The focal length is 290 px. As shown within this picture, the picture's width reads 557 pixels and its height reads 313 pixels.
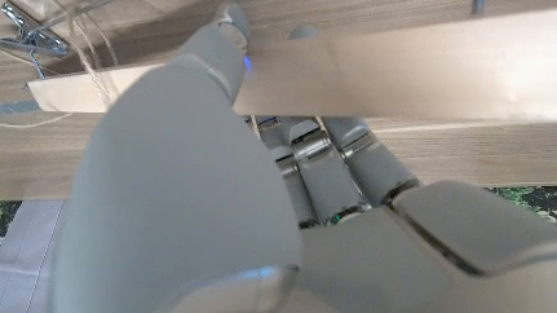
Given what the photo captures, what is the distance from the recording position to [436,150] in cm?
39.6

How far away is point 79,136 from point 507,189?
25.43 inches

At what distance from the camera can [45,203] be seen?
548 millimetres

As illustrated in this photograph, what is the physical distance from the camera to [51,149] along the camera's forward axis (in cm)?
38.6

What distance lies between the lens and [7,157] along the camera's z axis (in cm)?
40.4

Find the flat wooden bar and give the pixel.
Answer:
(387, 64)

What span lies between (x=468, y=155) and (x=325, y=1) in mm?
306

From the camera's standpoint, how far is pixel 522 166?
0.434m

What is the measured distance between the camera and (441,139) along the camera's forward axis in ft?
1.232

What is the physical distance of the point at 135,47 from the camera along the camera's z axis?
0.806ft

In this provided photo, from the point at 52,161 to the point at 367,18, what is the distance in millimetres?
471

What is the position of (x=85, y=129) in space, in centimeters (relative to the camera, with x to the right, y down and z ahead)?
(-25.0, -3.1, 34.9)

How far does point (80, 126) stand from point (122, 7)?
19.5cm

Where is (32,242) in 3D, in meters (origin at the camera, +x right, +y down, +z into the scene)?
(-0.476, 0.153, 0.512)

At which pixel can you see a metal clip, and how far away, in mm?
[31, 32], 227 mm

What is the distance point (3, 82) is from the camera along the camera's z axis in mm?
276
